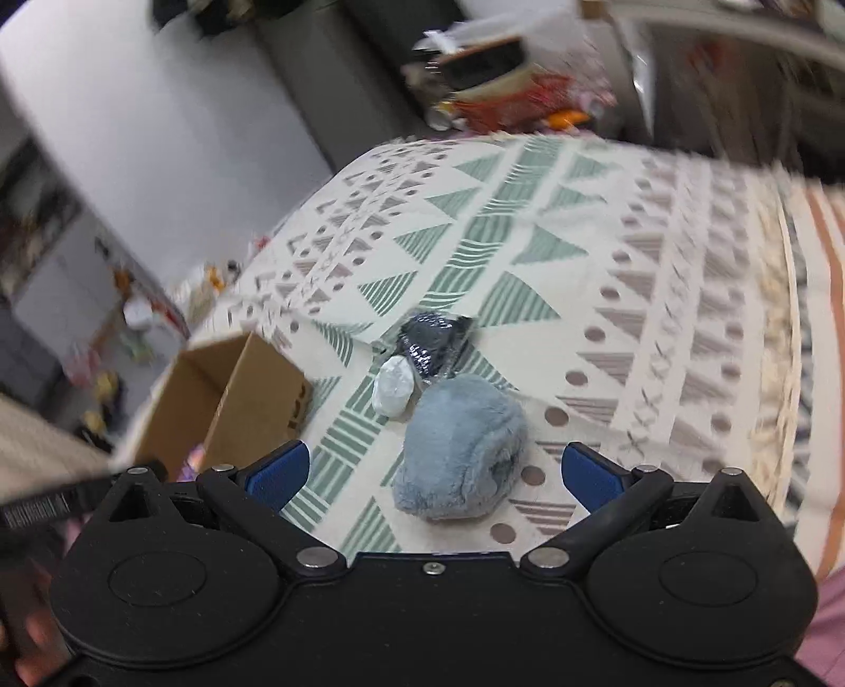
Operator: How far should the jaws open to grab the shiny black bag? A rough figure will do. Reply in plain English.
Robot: The breadth of the shiny black bag is about 59 mm.
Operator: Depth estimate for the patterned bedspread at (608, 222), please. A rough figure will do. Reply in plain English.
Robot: In this image, the depth of the patterned bedspread is roughly 369 mm.
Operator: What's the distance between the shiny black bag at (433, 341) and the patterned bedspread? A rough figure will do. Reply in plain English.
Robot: The distance of the shiny black bag from the patterned bedspread is about 227 mm.
